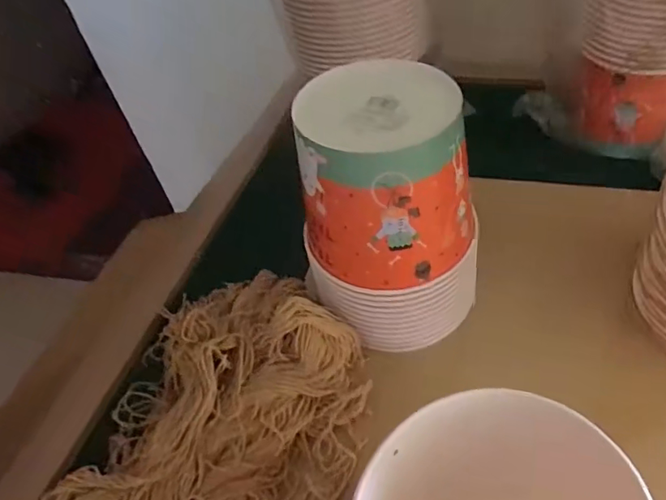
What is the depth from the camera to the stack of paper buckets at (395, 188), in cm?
46.4
